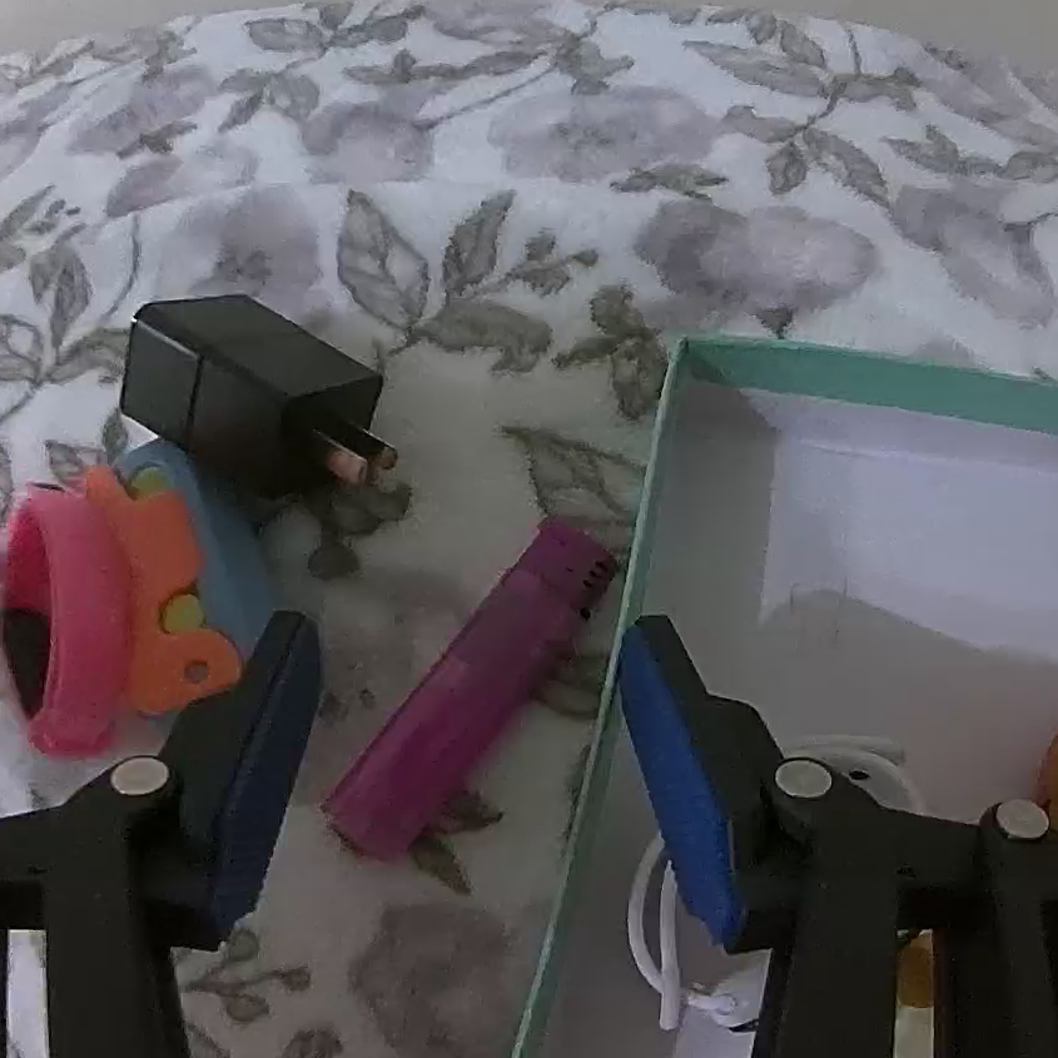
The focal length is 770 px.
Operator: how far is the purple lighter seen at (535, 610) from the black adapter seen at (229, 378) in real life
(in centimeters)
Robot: They're about 8.2 centimeters apart.
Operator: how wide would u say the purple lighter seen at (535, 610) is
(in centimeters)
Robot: I'd estimate 1.9 centimeters.
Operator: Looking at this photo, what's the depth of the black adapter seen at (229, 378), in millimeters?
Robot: It's roughly 162 millimeters from the lens.
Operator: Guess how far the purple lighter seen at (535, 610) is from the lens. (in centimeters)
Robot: It's 15.7 centimeters away.
